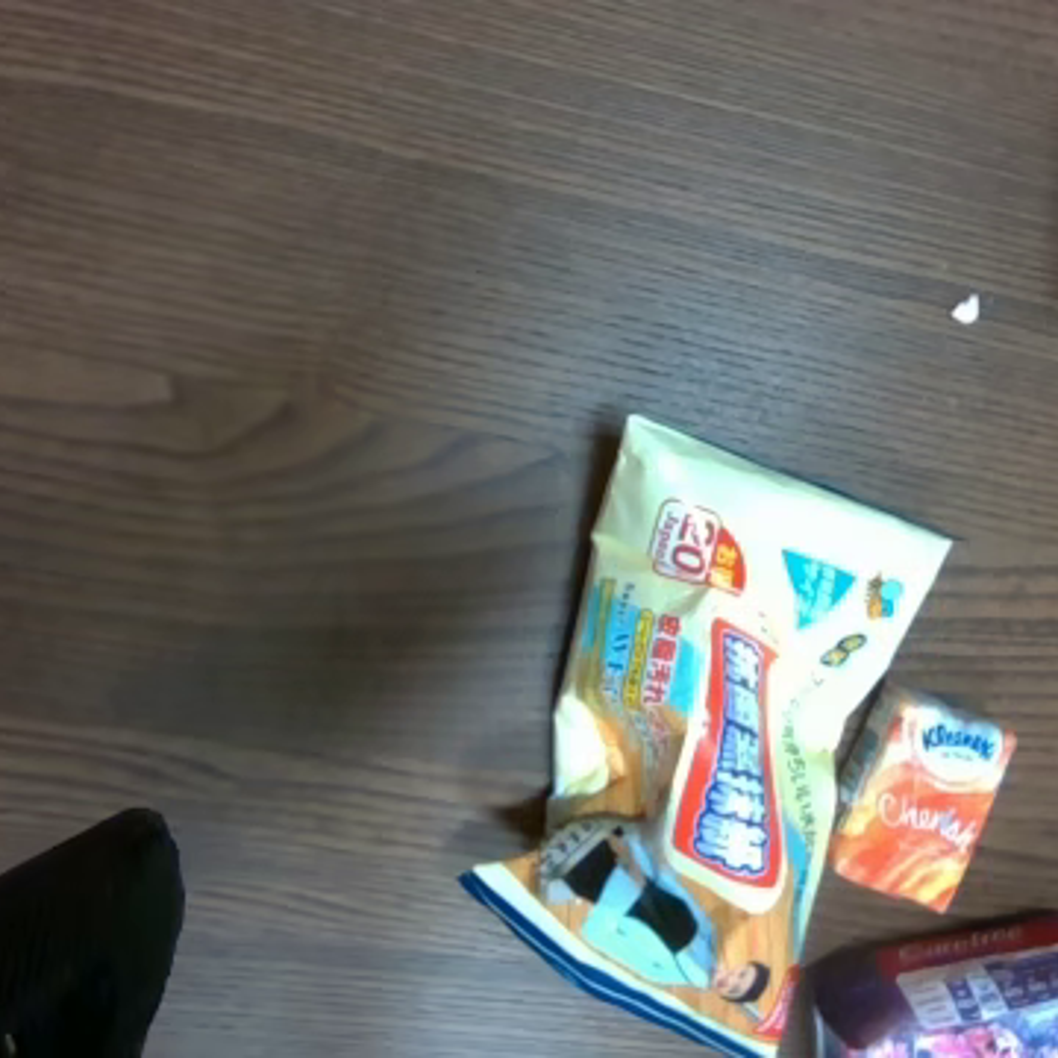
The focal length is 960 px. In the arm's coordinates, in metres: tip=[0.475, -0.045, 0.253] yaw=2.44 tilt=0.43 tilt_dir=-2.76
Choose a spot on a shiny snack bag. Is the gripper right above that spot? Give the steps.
Shiny snack bag: at (759, 583)
Where the gripper would land: (514, 570)
Gap right in the image ~ 0.079 m
Gap up in the image ~ 0.000 m
Image right, in the arm's axes = (cos(yaw), sin(yaw)) = (cos(2.44), sin(2.44)) = (-0.764, 0.645)
Image up, in the arm's axes = (-sin(yaw), cos(yaw)) = (-0.645, -0.764)
Move = gap right * image right + gap up * image up = 0.079 * (-0.764, 0.645) + 0.000 * (-0.645, -0.764) = (-0.060, 0.051) m
New position = tip + move = (0.475, -0.045) + (-0.060, 0.051) = (0.415, 0.006) m
Distance to move = sqrt((-0.060)**2 + 0.051**2) = 0.079 m
Lined up (within 0.02 m)? 0.079 >= 0.02, so no
